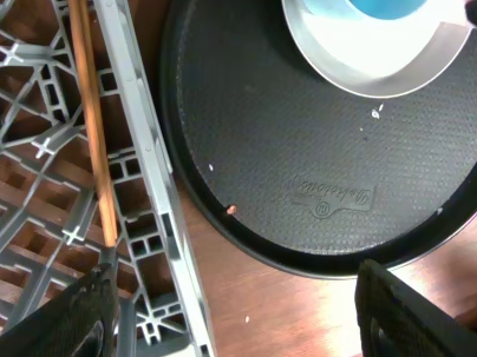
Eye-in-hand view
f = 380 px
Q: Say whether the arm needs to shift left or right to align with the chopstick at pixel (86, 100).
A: Left.
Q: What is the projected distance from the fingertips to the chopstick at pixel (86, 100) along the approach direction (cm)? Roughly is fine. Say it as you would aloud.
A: Nineteen centimetres.
